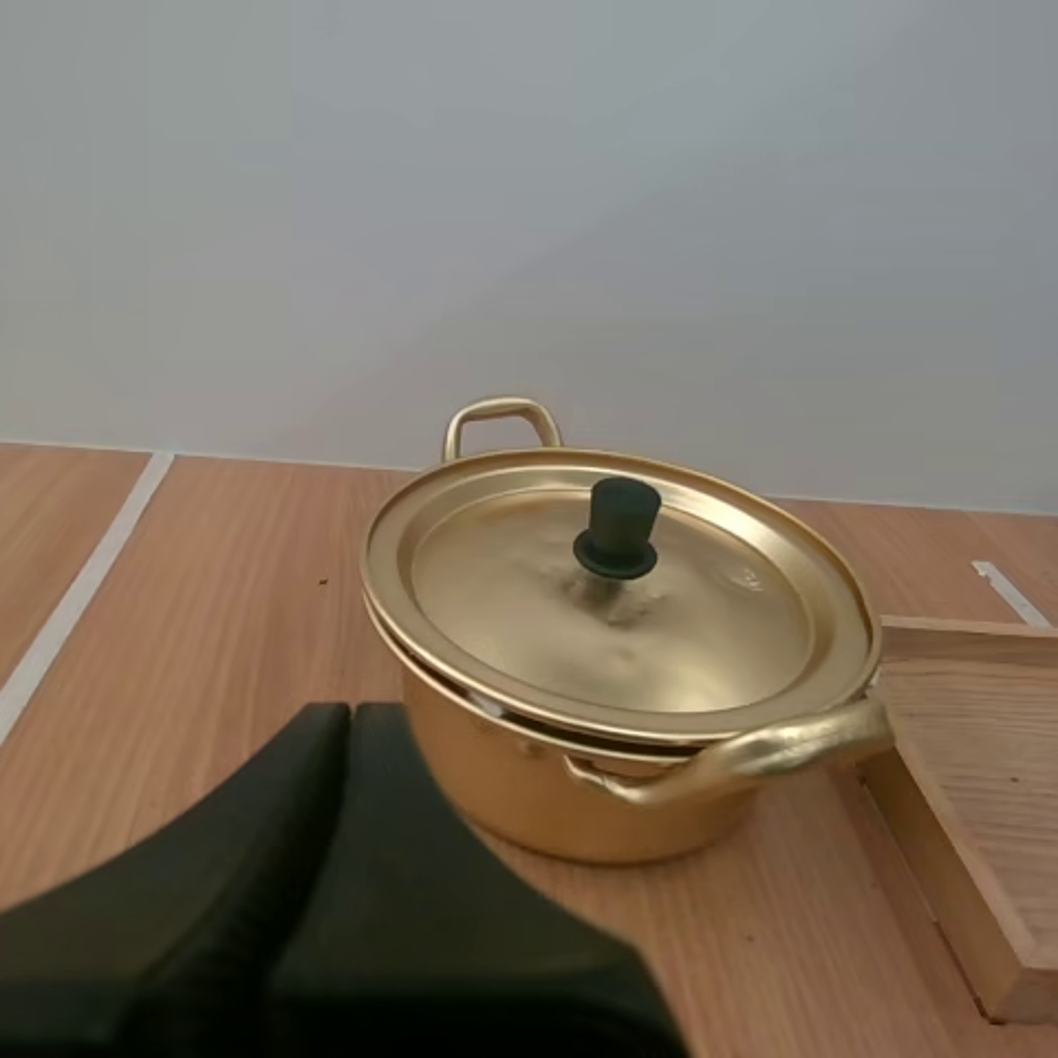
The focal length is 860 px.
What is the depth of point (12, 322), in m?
0.45
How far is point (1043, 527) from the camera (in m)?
0.49
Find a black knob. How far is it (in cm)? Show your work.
Pixel: (618, 525)
Edges: (612, 580), (621, 477)
Size in the image = sqrt((621 - 612)^2 + (580 - 477)^2) = 103 px
Physical size: about 3.4 cm
Depth = focal length * physical size / size in the image = 860 * 3.4 / 103 = 28.4 cm
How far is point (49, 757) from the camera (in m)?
0.29
